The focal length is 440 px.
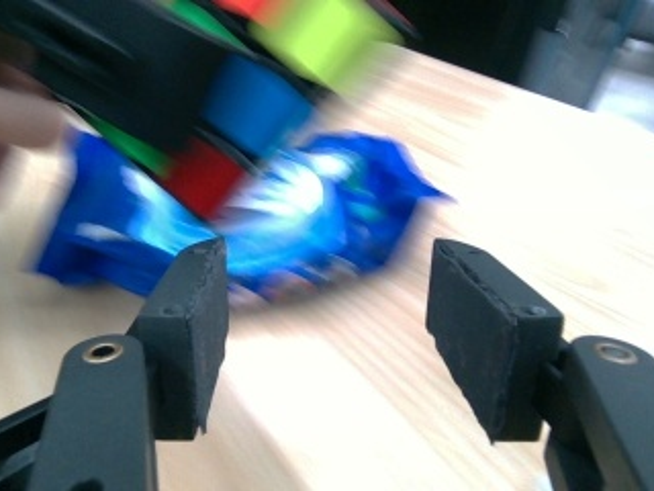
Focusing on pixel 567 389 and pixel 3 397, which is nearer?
pixel 567 389

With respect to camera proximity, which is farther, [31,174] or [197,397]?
[31,174]

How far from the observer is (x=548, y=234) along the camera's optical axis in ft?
0.94

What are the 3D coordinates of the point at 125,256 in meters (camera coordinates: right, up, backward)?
(-0.093, -0.005, -0.198)

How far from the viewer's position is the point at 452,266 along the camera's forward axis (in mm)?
94

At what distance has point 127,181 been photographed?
0.24 meters

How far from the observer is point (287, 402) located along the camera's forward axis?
18.0 centimetres

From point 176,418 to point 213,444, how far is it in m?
0.10

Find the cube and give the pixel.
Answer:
(270, 70)

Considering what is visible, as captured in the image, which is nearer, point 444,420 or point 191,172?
point 191,172

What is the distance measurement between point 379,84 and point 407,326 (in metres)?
0.34

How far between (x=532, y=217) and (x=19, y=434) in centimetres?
30.3

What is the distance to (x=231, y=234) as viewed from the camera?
23.3 cm

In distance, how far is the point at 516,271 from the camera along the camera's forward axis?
25.7 centimetres

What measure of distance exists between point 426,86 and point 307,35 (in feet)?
1.39

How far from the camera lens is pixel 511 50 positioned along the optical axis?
127.2 centimetres

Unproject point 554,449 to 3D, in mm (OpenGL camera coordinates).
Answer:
(36, -32, -73)

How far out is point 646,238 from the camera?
0.29 m
